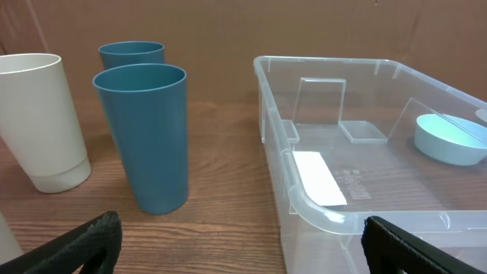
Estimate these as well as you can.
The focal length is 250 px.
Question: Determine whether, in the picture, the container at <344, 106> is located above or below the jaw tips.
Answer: In the picture, the container at <344, 106> is above the jaw tips.

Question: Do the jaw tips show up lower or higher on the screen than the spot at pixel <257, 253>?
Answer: The jaw tips are higher in the photo.

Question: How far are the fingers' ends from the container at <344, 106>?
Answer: 44.7 cm, roughly.

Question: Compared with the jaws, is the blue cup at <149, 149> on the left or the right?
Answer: My answer: left.

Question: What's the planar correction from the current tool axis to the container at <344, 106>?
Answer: In the gripper frame, pointing the fingers straight at the container at <344, 106> calls for a shift of 19.5 cm right and 8.5 cm down.

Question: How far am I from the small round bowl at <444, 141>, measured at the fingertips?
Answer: Something like 37.5 cm.

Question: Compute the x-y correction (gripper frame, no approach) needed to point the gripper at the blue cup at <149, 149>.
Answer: The alignment correction needed for the blue cup at <149, 149> in the gripper's frame is 9.5 cm left and 4.7 cm down.

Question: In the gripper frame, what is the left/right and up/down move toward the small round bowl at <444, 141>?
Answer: It's 27.9 cm right and 8.3 cm down in the gripper's frame.

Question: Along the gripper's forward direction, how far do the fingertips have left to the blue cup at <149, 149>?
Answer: That'd be 14.6 cm.

